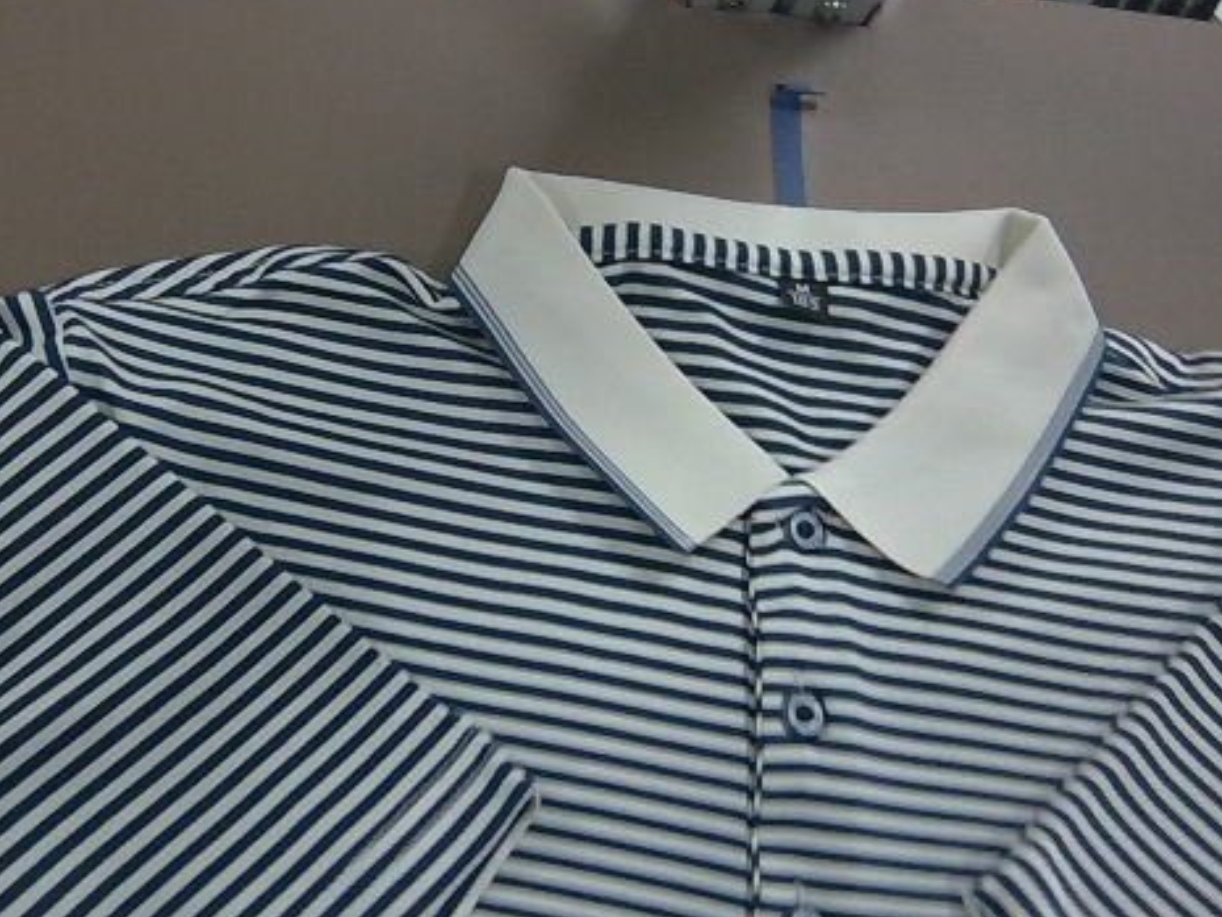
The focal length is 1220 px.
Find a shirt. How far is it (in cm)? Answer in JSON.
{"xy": [713, 608], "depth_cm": 31.3}
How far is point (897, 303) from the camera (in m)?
0.359
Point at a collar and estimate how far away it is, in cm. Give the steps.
Pixel: (928, 484)
Edge pixels: (502, 356), (1075, 404)
Size in the image = √((1075 − 502)² + (404 − 356)²) = 575 px
True size ≈ 16.5 cm
Distance = focal length × true size ÷ size in the image = 1220 × 16.5 ÷ 575 = 35.0 cm
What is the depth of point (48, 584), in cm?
28.7
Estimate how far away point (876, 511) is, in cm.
32.7
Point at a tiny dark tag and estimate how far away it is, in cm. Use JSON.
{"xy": [805, 300], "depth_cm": 35.3}
